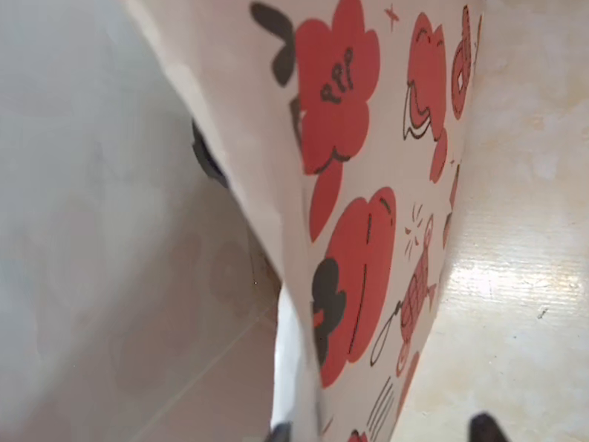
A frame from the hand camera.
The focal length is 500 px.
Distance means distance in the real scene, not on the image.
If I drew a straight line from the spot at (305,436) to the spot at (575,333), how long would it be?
28.9cm
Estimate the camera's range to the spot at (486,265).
32.1cm
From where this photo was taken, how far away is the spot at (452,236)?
32.5cm
